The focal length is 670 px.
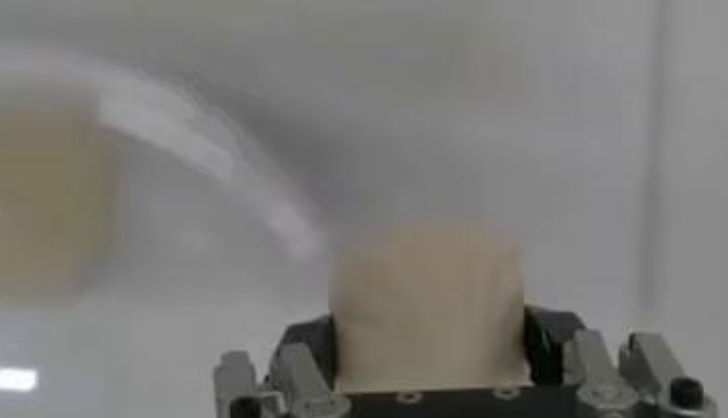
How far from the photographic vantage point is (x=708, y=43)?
0.44 meters

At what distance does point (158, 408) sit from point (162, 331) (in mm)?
37

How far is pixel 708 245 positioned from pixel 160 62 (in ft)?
1.19

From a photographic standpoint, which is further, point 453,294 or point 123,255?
point 123,255

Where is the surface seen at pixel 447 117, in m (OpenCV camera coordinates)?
(0.049, -0.053, 0.386)

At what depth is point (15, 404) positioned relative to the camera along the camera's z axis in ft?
1.03

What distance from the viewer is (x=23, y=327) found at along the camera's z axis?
0.31 meters

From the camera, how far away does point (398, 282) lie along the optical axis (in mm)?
232

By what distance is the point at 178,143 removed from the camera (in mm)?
330

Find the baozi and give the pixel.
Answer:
(429,308)

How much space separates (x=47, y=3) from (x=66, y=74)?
0.04 m

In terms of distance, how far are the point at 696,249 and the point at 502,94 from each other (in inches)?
6.79

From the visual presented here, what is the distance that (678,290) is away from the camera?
43.2 centimetres

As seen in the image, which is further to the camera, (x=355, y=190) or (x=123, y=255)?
(x=355, y=190)

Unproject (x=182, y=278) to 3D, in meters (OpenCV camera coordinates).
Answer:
(-0.088, 0.033, 0.333)

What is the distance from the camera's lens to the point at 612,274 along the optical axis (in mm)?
421

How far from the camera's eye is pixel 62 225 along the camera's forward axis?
31.7cm

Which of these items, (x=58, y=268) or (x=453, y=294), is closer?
(x=453, y=294)
